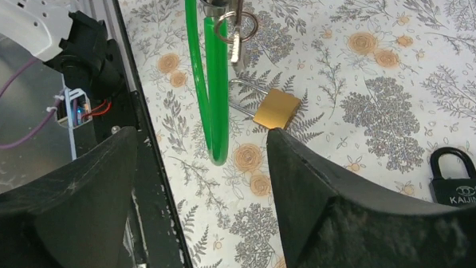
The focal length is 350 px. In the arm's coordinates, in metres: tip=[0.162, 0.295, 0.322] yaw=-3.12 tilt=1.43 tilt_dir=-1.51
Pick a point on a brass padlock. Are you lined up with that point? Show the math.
Brass padlock: at (279, 106)
Spot straight below the gripper: (279, 238)
Gap right in the image: about 0.019 m
Gap up in the image: about 0.166 m
Image right, in the arm's axes = (cos(yaw), sin(yaw)) = (cos(-3.12), sin(-3.12)) = (-1.000, -0.022)
Image up, in the arm's axes = (-sin(yaw), cos(yaw)) = (0.022, -1.000)
Move = gap right * image right + gap up * image up = 0.019 * (-1.000, -0.022) + 0.166 * (0.022, -1.000) = (-0.015, -0.166) m
New position = tip + move = (0.162, 0.295) + (-0.015, -0.166) = (0.147, 0.129) m
Length of the move = sqrt((-0.015)^2 + (-0.166)^2) = 0.167 m
Lined up (within 0.02 m)? 0.167 >= 0.02, so no
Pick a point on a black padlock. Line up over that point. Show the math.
Black padlock: at (455, 192)
Spot straight below the gripper: (279, 238)
Gap right in the image: about 0.190 m
Gap up in the image: about 0.034 m
Image right, in the arm's axes = (cos(yaw), sin(yaw)) = (cos(-3.12), sin(-3.12)) = (-1.000, -0.022)
Image up, in the arm's axes = (-sin(yaw), cos(yaw)) = (0.022, -1.000)
Move = gap right * image right + gap up * image up = 0.190 * (-1.000, -0.022) + 0.034 * (0.022, -1.000) = (-0.189, -0.038) m
New position = tip + move = (0.162, 0.295) + (-0.189, -0.038) = (-0.027, 0.257) m
Length of the move = sqrt((-0.189)^2 + (-0.038)^2) = 0.193 m
Lined up before moving (within 0.02 m)? 0.193 >= 0.02, so no
